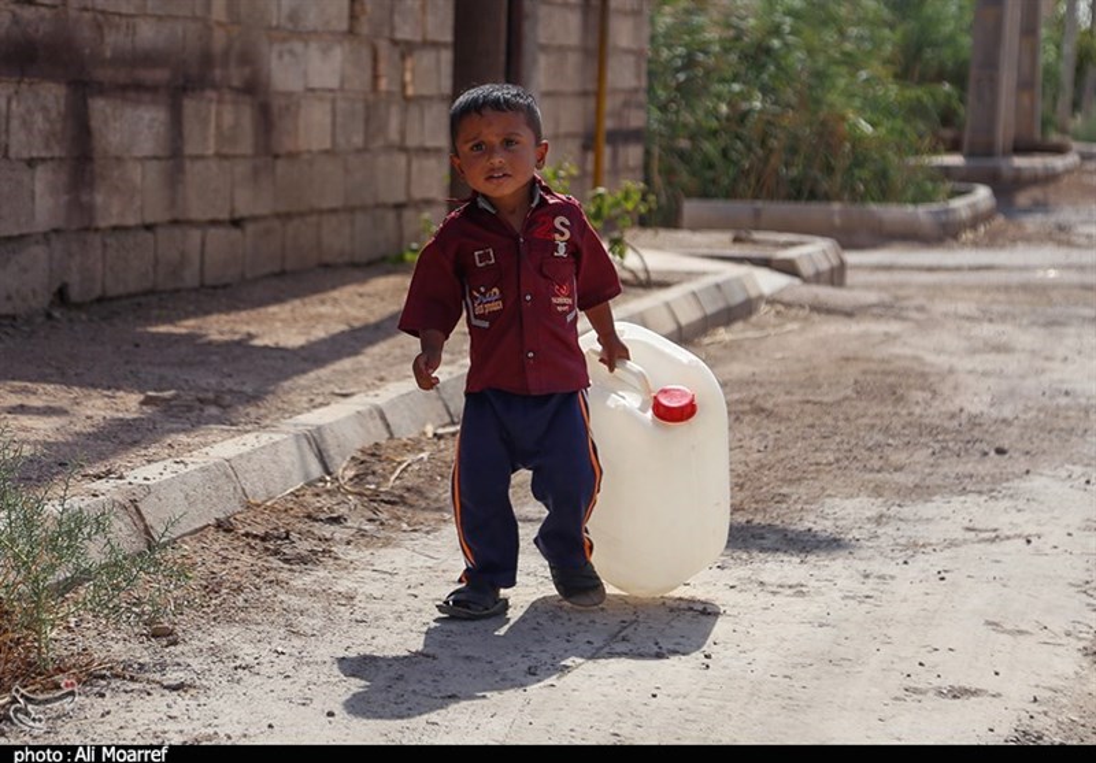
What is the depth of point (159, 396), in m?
6.820
